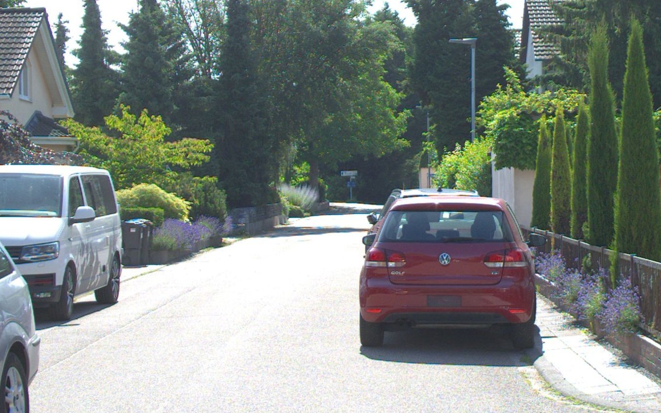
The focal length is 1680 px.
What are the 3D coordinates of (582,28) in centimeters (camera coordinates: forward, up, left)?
(6658, 705, -999)

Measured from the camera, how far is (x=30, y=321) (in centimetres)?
1036

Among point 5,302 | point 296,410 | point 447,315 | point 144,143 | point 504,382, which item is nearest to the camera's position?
point 5,302

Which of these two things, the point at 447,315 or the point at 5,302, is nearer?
the point at 5,302

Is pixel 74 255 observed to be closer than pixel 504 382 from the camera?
No

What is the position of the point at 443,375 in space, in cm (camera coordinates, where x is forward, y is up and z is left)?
(1429, -143, -96)

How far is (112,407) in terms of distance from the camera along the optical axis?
1226cm

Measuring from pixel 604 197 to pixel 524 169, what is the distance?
1135 centimetres

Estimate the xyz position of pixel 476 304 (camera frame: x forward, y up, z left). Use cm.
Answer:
(1577, -92, -137)

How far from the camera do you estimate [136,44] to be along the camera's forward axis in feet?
197

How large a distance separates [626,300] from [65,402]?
5.60 meters

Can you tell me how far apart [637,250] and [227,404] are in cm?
533

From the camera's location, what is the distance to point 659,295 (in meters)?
14.3

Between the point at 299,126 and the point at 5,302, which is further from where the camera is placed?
the point at 299,126

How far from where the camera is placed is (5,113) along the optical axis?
37.5m

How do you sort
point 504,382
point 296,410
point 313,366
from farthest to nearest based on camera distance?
point 313,366 → point 504,382 → point 296,410

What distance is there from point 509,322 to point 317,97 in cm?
5191

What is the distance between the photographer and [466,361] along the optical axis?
1550 cm

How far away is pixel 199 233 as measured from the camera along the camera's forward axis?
125 ft

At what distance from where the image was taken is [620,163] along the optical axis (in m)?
17.9

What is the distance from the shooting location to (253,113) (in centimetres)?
6243

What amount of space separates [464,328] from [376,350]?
3.01ft

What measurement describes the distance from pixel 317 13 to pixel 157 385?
168ft
